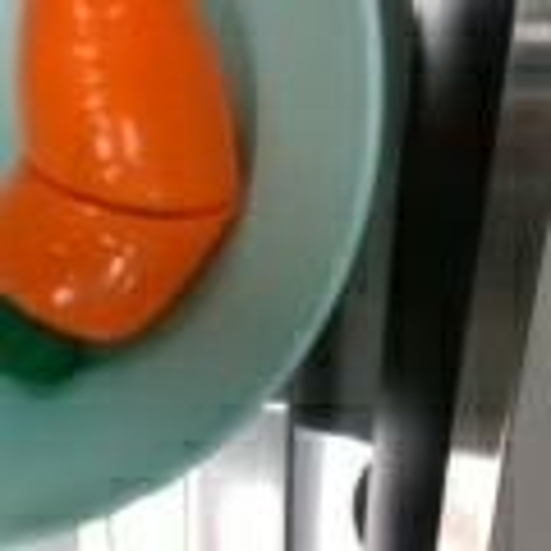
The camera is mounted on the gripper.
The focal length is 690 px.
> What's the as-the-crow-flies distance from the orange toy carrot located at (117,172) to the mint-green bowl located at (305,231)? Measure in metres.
0.030 m.
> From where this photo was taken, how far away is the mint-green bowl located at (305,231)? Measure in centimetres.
10.9 cm.
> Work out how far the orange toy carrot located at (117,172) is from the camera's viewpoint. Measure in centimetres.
10.3 cm.
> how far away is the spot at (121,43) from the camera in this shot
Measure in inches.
3.8 in.
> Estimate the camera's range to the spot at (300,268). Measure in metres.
0.108 m.
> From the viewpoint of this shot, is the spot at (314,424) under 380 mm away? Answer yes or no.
Yes.
